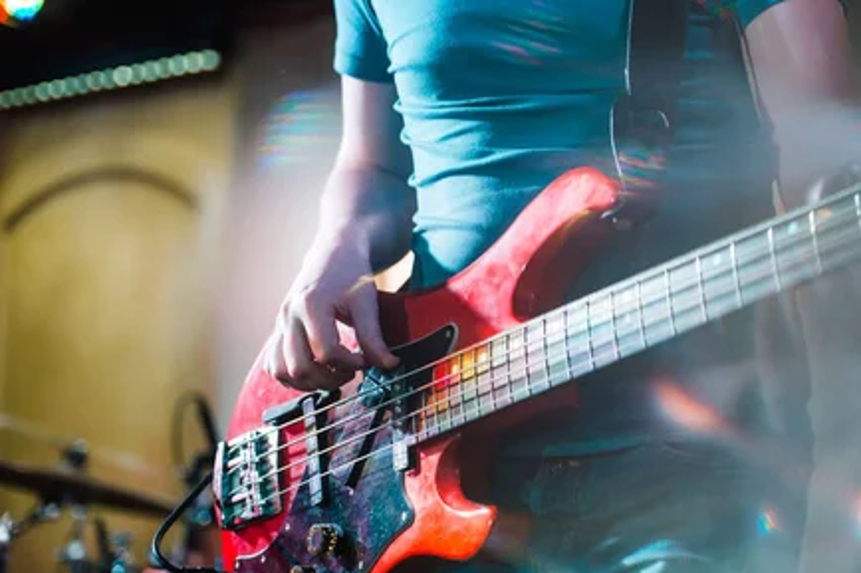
**Question:** Tell me how far into the scene the guitar bridge located at (248, 478) sits, measured from the camera. Roughly is fine. Say it as you would aloud.
**Answer:** Five feet

